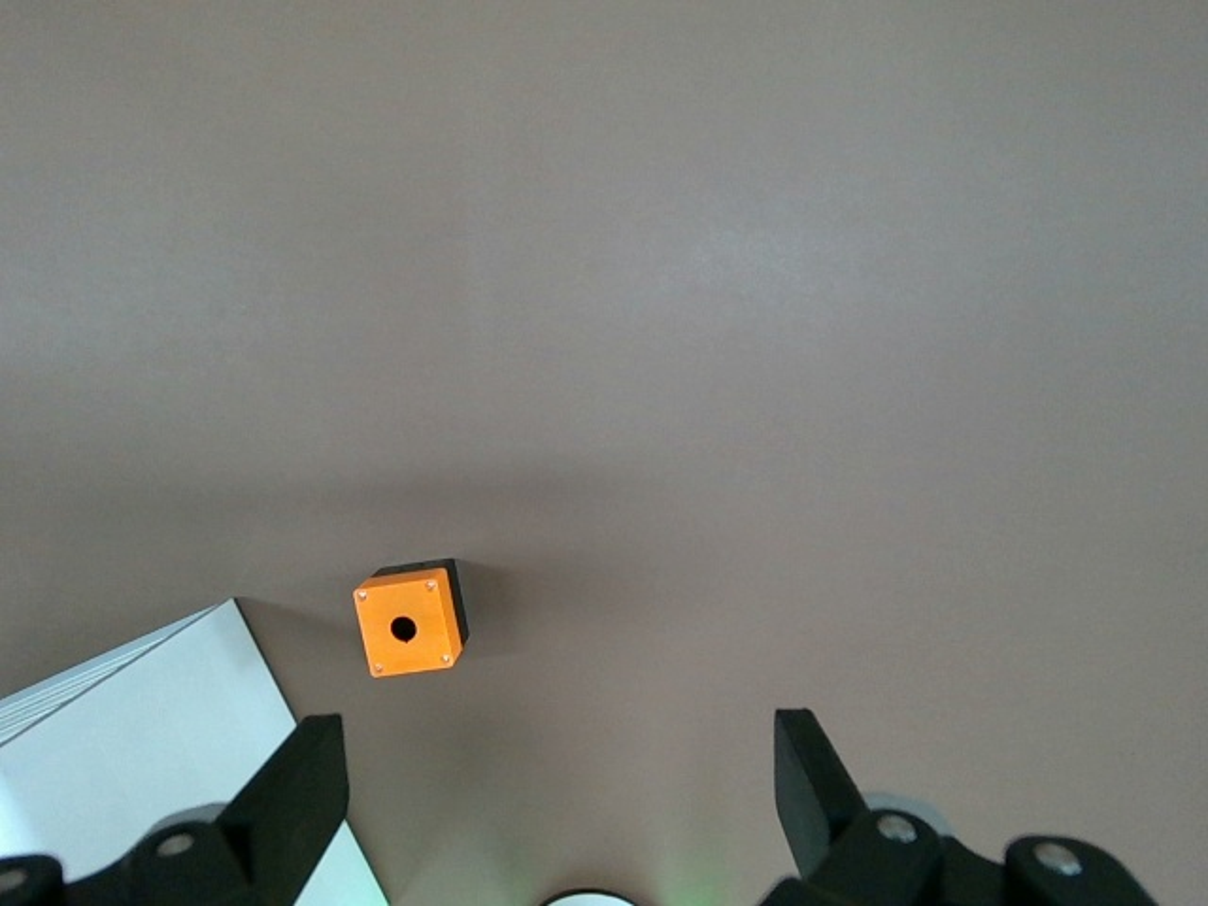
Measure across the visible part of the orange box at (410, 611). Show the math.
Actual span ≈ 8.9 cm
Endpoints: (402, 567), (421, 671)
Span in pixels = √((421 - 402)² + (671 - 567)²) = 106 px
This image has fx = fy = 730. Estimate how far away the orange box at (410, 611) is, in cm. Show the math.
Distance from the camera = focal length · actual span / span in pixels = 730 · 8.9 / 106 = 61.3 cm
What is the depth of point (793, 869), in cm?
69.2
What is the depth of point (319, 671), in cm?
68.0
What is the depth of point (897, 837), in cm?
10.1
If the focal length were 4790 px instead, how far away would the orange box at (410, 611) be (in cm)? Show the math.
Distance from the camera = focal length · actual span / span in pixels = 4790 · 8.9 / 106 = 402.2 cm
